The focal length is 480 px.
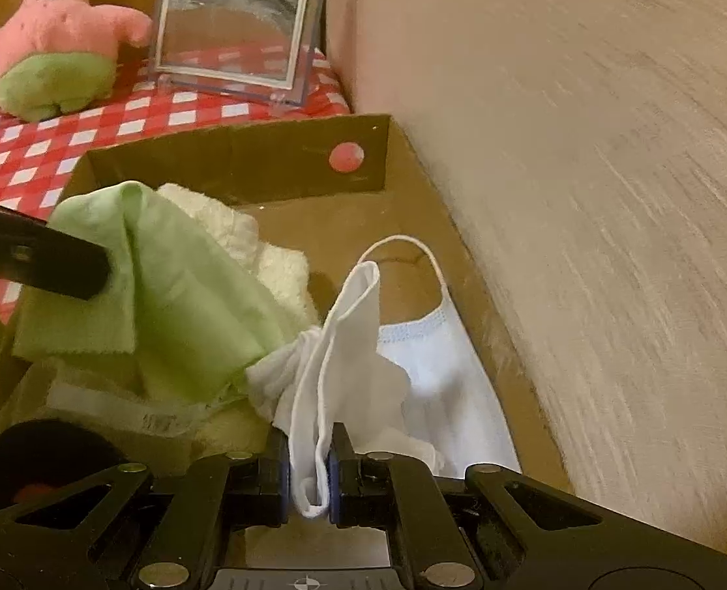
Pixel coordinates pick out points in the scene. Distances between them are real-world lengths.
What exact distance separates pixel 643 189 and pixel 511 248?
0.083 metres

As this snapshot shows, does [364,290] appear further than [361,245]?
No

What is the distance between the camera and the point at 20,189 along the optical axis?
0.361 metres

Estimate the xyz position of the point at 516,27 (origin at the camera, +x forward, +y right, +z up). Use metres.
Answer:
(0.155, 0.059, 0.099)

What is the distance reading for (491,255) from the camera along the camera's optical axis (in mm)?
209

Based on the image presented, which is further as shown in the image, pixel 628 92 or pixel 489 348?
pixel 489 348

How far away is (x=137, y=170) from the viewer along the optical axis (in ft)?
0.981

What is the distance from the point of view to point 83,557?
0.166ft

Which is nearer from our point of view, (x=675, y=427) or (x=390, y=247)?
(x=675, y=427)

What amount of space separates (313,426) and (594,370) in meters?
0.087

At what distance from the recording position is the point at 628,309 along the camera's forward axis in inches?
4.72

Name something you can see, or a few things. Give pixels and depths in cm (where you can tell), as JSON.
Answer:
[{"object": "light green cloth", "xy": [177, 291]}, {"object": "face mask", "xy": [438, 363], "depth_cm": 23.6}, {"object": "cream towel", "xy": [236, 232], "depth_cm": 24.6}, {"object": "cardboard box", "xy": [242, 154], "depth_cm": 31.2}, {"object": "white cloth", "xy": [340, 363], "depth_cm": 13.7}]

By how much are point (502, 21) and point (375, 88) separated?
232mm

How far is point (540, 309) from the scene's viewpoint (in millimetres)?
171

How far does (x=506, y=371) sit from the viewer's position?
0.628 feet

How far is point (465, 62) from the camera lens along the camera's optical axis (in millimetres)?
206

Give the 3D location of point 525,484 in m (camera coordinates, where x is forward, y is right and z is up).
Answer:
(0.082, 0.031, -0.034)

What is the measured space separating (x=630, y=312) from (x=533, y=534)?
7.9 cm
